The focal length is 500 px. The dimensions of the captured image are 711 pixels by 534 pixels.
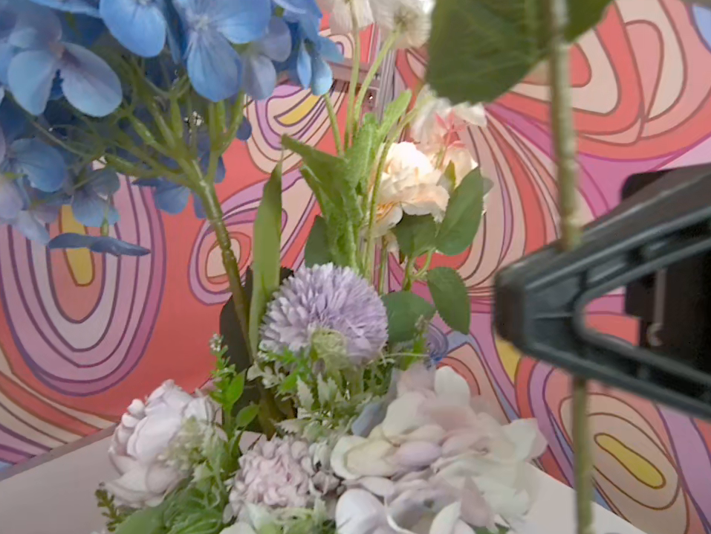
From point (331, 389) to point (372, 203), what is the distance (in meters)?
0.115

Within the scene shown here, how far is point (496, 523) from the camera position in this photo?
178 millimetres

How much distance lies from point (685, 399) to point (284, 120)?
0.700m

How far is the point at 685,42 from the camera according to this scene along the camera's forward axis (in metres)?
0.563

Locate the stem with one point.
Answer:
(583, 502)

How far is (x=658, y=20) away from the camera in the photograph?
57.7cm

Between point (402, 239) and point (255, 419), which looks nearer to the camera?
point (255, 419)

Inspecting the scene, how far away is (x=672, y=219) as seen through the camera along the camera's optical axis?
0.364 feet

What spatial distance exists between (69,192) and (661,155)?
61.8cm

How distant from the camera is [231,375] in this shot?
0.230m

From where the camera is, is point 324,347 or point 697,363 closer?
point 697,363

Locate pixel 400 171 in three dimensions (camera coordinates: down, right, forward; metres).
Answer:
(-0.051, 0.026, 0.292)

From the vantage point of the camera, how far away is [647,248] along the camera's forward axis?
11.3 centimetres

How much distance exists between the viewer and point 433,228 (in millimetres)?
294

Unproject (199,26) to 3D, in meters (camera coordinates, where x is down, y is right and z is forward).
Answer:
(-0.084, -0.058, 0.191)

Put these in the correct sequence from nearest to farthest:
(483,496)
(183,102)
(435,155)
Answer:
1. (483,496)
2. (183,102)
3. (435,155)

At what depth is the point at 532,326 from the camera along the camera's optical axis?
10.9 cm

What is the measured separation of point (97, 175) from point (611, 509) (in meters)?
0.749
